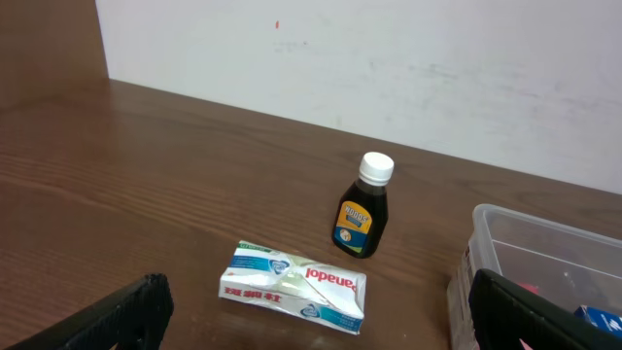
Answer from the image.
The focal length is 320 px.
Name the horizontal side of the gripper, as seen in the picture, where the white cap at <374, 170> is.

Right

Should the robot shift its gripper right or left to make more space between the gripper and the small dark bottle?

Left

Would moving the gripper ahead by 30 centimetres carry its fingertips past the white cap at <374, 170>?

Yes

